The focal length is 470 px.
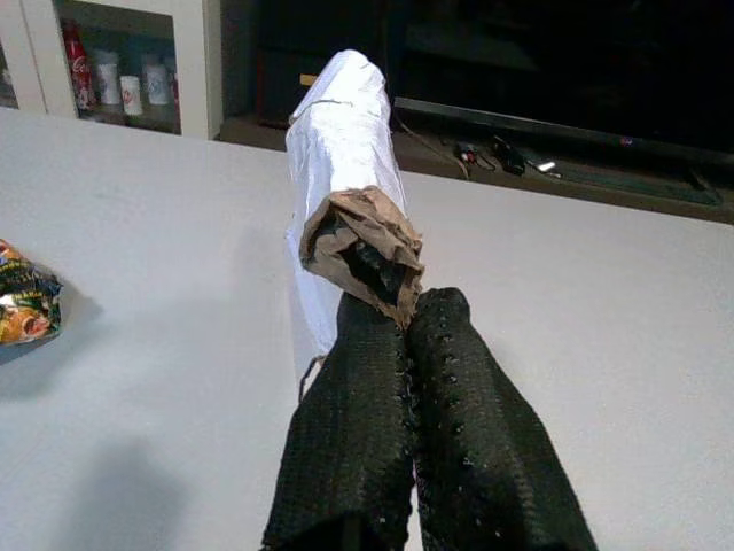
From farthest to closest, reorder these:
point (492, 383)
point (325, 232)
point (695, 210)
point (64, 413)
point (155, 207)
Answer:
point (695, 210) > point (155, 207) > point (64, 413) > point (325, 232) > point (492, 383)

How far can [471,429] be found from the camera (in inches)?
2.39

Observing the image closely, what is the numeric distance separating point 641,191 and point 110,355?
3.072 feet

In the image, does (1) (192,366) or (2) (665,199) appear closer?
(1) (192,366)

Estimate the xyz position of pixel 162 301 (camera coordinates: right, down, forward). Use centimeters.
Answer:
(-13.5, 1.9, 30.6)

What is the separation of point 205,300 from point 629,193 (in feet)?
2.771

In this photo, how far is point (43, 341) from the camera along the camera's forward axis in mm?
270

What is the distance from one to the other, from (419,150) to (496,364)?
2.979ft

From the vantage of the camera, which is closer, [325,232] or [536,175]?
[325,232]

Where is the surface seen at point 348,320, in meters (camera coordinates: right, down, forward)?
(-0.003, 0.008, 0.080)

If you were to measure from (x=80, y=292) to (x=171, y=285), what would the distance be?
2.21 inches

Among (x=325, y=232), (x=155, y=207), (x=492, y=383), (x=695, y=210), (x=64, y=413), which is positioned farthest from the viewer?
(x=695, y=210)

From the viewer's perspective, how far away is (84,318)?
0.288 metres

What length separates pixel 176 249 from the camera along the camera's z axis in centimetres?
35.3

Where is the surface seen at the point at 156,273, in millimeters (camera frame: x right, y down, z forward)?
(-148, 1, 327)

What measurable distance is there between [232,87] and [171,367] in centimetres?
87.6

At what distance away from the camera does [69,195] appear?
39.8 centimetres

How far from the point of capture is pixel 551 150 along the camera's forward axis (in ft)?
3.252

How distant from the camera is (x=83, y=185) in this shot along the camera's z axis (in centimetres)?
41.7

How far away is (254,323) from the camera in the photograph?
30.0cm

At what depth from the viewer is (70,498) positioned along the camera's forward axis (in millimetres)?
201

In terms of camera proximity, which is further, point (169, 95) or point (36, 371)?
point (169, 95)

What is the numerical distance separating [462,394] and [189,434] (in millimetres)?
206
